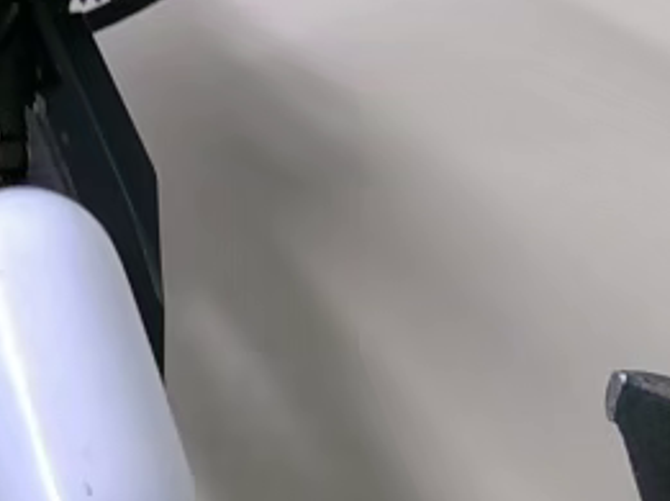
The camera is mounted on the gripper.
Q: What's the camera's distance to the surface at <216, 404>?
[A] 217 millimetres
[B] 351 millimetres
A: [A]
Q: What distance separates the surface at <288, 471> from the camera?
[A] 54 millimetres
[B] 105 millimetres
[C] 204 millimetres
A: [C]
Q: Which one's nearer, the surface at <437, 474> or the surface at <578, 3>?
[A] the surface at <437, 474>
[B] the surface at <578, 3>
A: [A]
